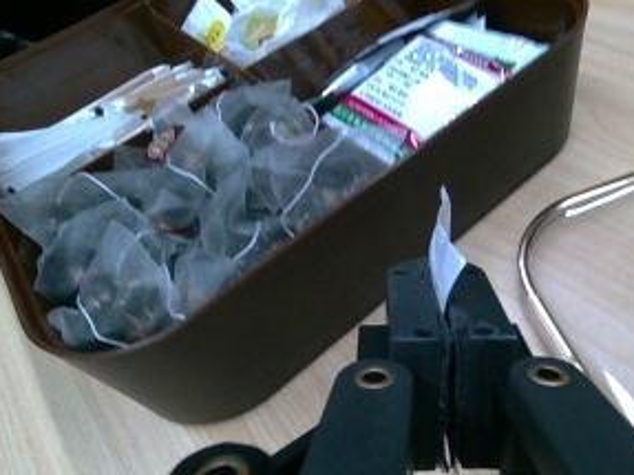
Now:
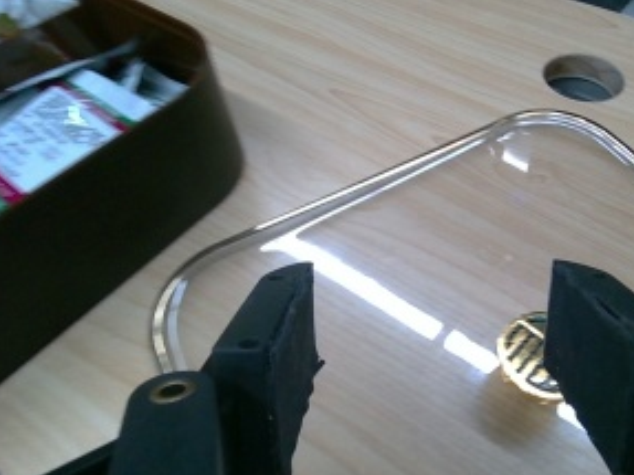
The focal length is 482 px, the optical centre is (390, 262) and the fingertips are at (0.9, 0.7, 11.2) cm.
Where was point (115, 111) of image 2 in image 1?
[489, 55]
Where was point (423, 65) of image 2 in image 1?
out of view
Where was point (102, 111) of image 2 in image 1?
[474, 56]
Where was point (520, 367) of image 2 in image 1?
out of view
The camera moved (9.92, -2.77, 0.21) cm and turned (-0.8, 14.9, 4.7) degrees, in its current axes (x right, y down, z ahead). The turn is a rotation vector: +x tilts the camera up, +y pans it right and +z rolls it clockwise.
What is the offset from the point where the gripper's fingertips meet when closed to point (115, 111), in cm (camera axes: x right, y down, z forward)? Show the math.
Match in image 1: (489, 55)
Lens distortion: small
Without the rotation = (489, 55) rotated by (0.8, -14.9, -4.7) degrees = (345, 48)
Shift in x = 345 - 115 = 230 px
Pixels from centre = 345 - 390 = -45 px
Depth = (focal length * move right - pixels from centre * move ahead) / shift = (482 * 9.92 - (-45) * 0.21) / 230 = (4781.44 - (-9.45)) / 230 = 4790.89 / 230 = 20.8 cm
Right of the camera: about -12.0 cm
Down from the camera: about -6.6 cm
Offset = (right, down, depth) - fingertips = (-12.0, -6.6, 20.8) - (0.9, 0.7, 11.2) = (-12.9, -7.3, 9.6) cm
Between the fingers? no
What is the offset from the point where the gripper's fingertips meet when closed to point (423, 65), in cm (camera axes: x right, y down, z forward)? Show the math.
Match in image 1: out of view, so can't triangulate
Depth by eye: about 31.1 cm
Right of the camera = (x - centre x) * depth / focal length = (423 - 390) * 31.1 / 482 = 2.1 cm
Down from the camera = (y - centre y) * depth / focal length = (65 - 262) * 31.1 / 482 = -12.7 cm
Offset = (right, down, depth) - fingertips = (2.1, -12.7, 31.1) - (0.9, 0.7, 11.2) = (1.2, -13.4, 19.9) cm
Between the fingers? no
